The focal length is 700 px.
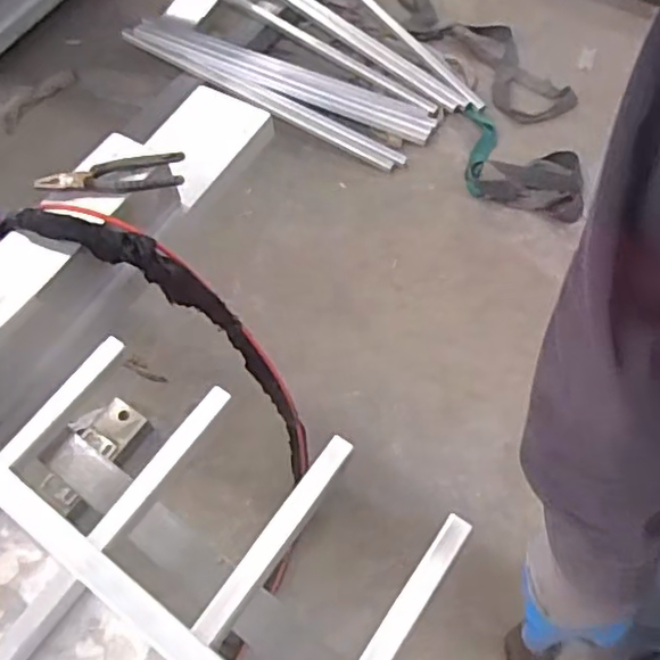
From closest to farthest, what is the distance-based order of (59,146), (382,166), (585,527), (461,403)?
(585,527) → (461,403) → (382,166) → (59,146)

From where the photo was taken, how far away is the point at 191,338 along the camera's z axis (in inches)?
59.89

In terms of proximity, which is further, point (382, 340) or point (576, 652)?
point (382, 340)

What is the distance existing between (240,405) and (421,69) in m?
1.020

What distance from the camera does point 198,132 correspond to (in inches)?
43.69

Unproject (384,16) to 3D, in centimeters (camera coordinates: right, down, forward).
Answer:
(15.1, -87.3, 195.2)

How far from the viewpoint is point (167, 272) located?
3.122 ft

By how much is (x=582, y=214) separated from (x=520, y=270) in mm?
198

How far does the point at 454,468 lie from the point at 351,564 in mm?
268

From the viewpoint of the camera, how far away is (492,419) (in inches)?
54.92

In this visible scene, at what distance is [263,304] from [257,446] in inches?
12.82

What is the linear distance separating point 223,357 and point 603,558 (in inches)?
43.88

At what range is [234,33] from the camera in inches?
77.78

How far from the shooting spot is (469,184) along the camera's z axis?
5.490ft

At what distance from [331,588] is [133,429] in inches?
19.79

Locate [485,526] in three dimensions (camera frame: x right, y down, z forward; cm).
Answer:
(28.8, 36.4, 129.8)

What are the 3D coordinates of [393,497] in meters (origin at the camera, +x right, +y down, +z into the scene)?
(0.120, 0.320, 1.336)

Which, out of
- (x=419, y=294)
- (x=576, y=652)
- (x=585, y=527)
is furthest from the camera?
(x=419, y=294)

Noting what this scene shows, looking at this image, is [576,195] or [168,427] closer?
[168,427]

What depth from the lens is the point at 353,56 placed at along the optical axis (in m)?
1.893

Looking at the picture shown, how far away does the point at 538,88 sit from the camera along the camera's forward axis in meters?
1.799

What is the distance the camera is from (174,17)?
1933mm

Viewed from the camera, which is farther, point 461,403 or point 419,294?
point 419,294
